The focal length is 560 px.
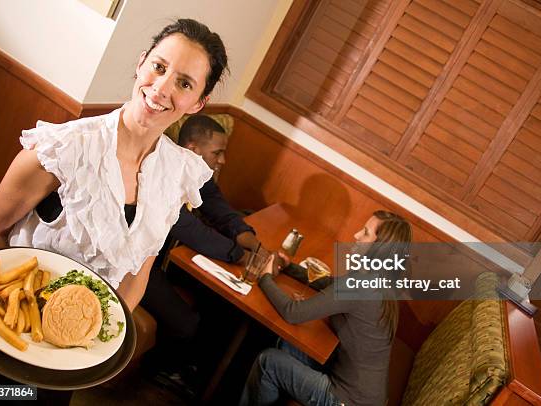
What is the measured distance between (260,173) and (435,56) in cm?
133

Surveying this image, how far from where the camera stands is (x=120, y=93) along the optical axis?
2434 millimetres

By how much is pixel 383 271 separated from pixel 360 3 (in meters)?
1.81

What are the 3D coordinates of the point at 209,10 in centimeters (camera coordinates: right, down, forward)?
(-30, -95, 273)

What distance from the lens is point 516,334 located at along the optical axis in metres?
2.34

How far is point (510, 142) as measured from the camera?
3250 millimetres

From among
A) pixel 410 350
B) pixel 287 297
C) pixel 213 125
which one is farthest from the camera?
pixel 410 350

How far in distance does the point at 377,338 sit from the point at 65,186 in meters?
1.47

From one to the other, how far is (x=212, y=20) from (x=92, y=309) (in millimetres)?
1998

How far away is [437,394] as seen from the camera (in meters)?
2.20

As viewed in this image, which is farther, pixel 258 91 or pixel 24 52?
pixel 258 91

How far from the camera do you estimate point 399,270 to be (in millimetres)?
2698

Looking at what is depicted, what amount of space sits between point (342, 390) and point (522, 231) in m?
1.67

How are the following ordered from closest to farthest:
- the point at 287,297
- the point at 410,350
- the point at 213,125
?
the point at 287,297
the point at 213,125
the point at 410,350

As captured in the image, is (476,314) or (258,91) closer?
(476,314)

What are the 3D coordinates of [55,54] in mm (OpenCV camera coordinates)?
(-853, -589, 2218)

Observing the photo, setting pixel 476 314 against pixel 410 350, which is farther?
pixel 410 350

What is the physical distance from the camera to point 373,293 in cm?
229

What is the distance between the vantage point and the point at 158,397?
2545mm

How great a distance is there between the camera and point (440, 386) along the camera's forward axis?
225 cm

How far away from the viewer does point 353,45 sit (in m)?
3.45

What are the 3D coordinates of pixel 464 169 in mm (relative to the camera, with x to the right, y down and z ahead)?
(1179, -203, 3357)

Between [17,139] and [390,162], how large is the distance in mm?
2109
